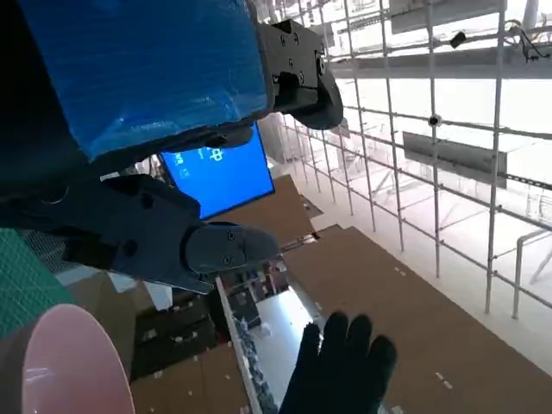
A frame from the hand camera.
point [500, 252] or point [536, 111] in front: point [536, 111]
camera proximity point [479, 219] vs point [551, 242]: point [551, 242]
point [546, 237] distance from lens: 257 centimetres
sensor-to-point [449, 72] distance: 276 centimetres
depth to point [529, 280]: 267 centimetres
